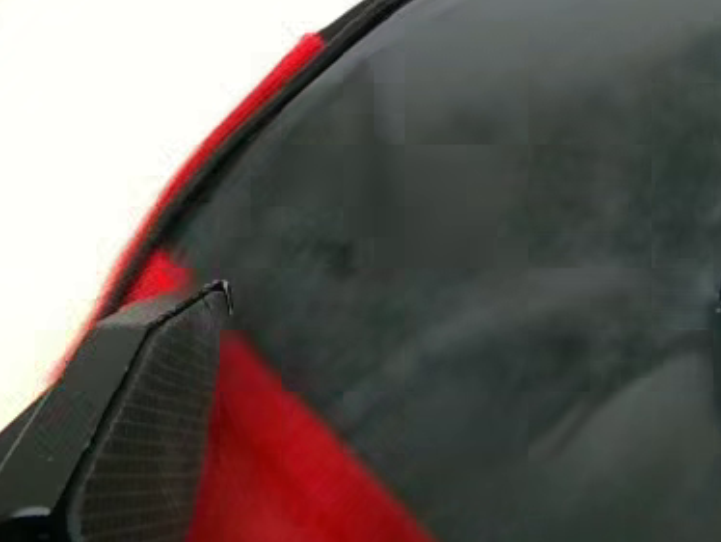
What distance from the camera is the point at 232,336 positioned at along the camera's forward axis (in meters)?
0.108

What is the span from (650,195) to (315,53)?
0.062 metres

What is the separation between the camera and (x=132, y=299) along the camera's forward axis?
123 millimetres

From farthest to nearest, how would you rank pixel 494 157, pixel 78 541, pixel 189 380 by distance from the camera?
pixel 494 157 → pixel 189 380 → pixel 78 541

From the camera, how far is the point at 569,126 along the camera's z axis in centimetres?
11.4

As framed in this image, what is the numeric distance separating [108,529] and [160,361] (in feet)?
0.058

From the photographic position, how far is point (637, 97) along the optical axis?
11.5 cm

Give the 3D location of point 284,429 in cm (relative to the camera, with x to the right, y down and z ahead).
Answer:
(-1.1, 2.3, 11.1)

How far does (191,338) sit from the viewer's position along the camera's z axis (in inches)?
3.44

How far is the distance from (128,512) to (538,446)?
1.95 inches

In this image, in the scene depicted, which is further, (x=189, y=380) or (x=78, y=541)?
(x=189, y=380)

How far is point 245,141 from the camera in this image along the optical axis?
4.95 inches

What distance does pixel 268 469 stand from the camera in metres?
0.104

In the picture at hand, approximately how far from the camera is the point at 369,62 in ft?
0.416

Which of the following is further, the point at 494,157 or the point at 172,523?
the point at 494,157

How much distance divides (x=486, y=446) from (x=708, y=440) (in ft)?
0.091

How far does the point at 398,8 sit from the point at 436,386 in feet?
0.236

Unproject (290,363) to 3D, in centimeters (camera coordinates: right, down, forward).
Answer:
(-1.0, 1.3, 10.8)

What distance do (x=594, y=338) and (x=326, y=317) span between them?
3.6cm

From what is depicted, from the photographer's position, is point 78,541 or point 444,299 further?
point 444,299

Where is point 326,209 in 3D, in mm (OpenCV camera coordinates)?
(-5, -9, 113)

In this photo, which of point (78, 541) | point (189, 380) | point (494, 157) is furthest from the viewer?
point (494, 157)

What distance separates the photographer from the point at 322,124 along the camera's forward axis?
124 mm
